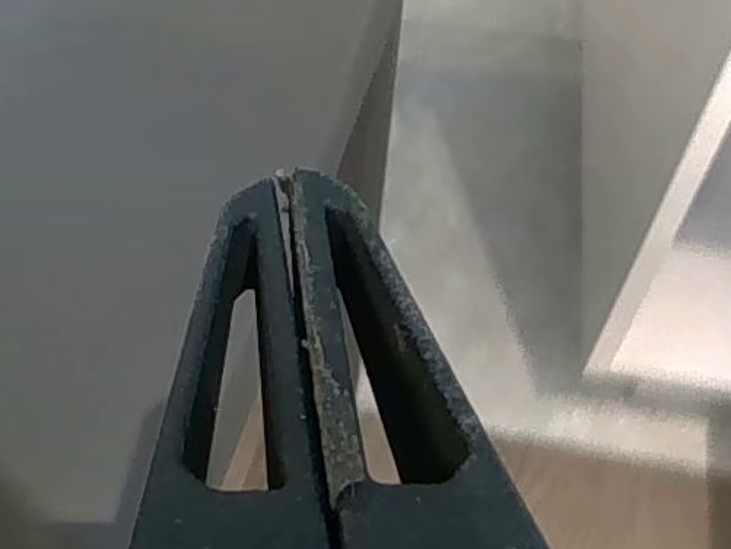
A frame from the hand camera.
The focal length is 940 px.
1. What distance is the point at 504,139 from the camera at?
approx. 1152 mm
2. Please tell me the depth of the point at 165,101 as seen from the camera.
approx. 331 mm
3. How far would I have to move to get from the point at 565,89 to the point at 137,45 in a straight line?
approx. 937 mm
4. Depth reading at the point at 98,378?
approx. 278 mm
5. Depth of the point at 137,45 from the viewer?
approx. 345 mm
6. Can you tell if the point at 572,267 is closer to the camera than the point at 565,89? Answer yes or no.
yes
